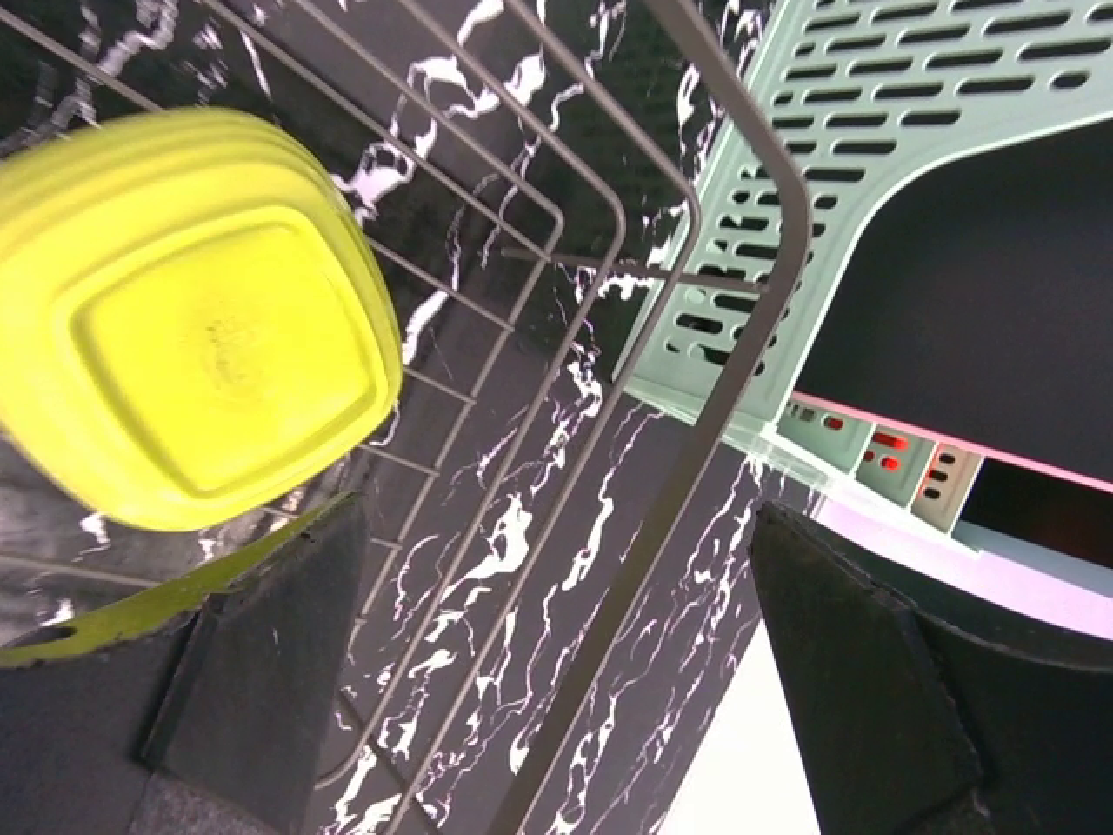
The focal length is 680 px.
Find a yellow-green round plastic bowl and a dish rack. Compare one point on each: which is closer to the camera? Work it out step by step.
Yellow-green round plastic bowl: at (199, 329), depth ≈ 14.4 cm
Dish rack: at (693, 374), depth ≈ 29.5 cm
Depths: 14.4 < 29.5
Closer to the camera: yellow-green round plastic bowl
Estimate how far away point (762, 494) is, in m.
0.441
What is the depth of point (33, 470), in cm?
19.3
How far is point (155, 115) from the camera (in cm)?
15.6
